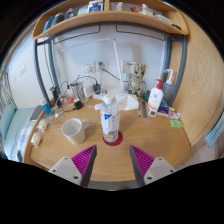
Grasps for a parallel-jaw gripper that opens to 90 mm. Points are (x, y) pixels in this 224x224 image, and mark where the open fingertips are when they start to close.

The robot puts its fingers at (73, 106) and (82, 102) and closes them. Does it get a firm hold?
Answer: Yes

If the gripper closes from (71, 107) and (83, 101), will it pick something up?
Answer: Yes

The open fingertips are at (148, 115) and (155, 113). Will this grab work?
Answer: No

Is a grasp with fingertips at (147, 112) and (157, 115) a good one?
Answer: Yes

